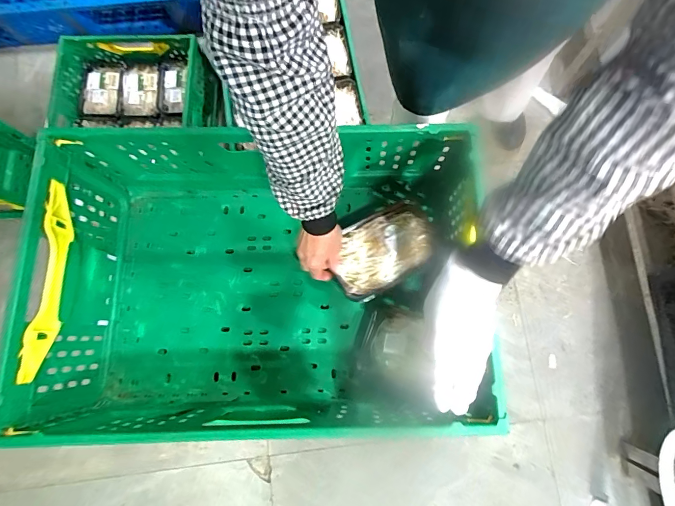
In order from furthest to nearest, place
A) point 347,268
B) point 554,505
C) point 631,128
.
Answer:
point 554,505, point 347,268, point 631,128

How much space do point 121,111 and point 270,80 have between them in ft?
3.847

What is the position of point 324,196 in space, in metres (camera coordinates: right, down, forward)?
(-0.016, -0.073, 0.487)

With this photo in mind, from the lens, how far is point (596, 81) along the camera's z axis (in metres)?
0.262

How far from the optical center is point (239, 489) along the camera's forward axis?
3.810 ft

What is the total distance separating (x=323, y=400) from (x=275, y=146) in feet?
1.457

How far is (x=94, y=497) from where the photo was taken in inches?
49.79

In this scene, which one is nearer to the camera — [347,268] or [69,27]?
[347,268]

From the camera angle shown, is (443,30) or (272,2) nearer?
(272,2)

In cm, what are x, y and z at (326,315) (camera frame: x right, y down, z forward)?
(-1.8, 11.3, 68.6)

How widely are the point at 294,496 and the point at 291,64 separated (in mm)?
1212

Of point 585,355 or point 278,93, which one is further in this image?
point 585,355

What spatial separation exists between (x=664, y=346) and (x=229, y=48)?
45.31 inches

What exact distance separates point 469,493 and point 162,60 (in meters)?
1.692

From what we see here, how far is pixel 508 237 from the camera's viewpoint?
0.327m

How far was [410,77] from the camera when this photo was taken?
644 mm

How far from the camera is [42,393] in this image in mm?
555

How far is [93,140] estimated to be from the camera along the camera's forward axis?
1.879 feet

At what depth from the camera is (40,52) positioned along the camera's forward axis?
164.6 cm

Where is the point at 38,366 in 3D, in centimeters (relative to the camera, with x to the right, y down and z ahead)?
(-40.0, 15.2, 53.9)

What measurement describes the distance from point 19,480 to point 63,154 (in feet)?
4.318

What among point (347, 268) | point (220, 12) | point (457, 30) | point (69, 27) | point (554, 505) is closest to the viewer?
point (220, 12)

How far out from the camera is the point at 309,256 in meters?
0.572
